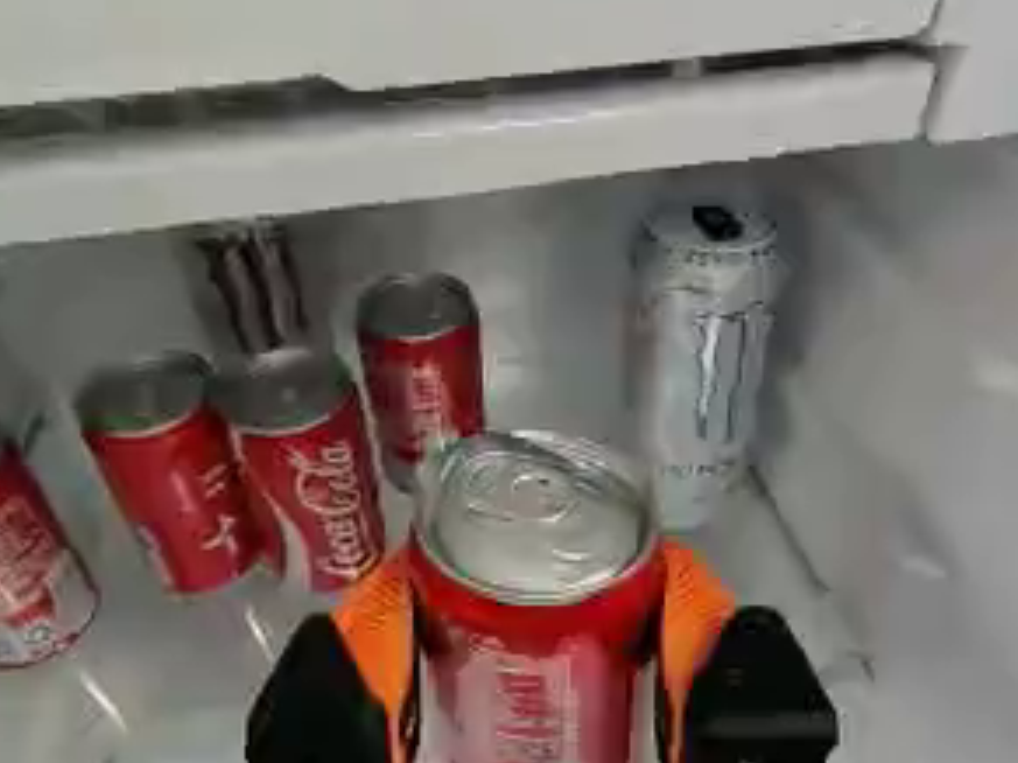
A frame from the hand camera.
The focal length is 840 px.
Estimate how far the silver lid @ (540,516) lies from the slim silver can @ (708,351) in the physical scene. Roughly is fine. 19 centimeters
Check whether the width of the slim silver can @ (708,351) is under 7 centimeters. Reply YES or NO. YES
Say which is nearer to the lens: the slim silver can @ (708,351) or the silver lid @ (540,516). The silver lid
